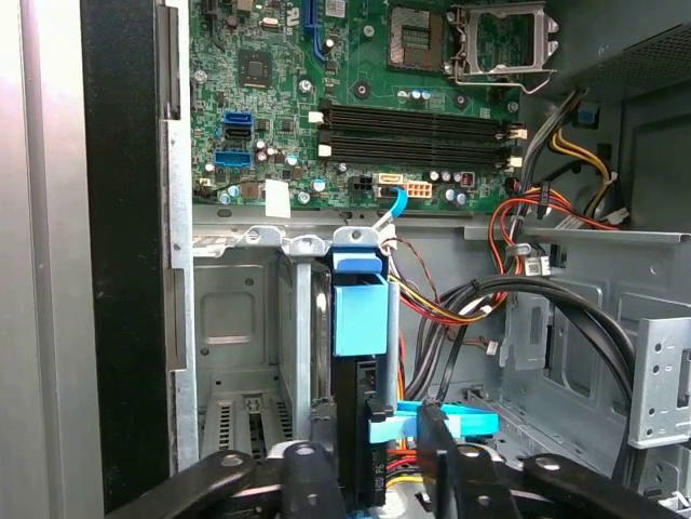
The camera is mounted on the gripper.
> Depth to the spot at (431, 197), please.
It's 30.2 centimeters away.
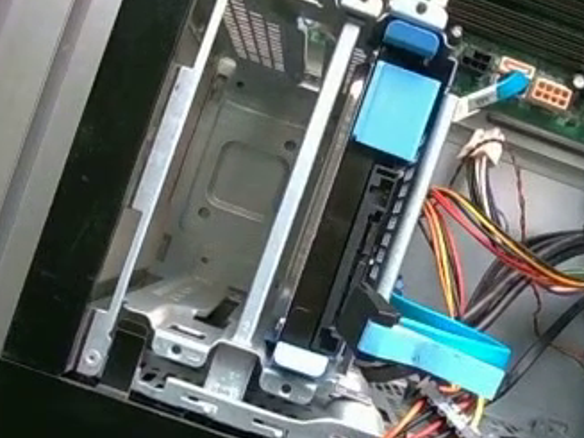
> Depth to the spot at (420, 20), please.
It's 22.1 centimeters away.
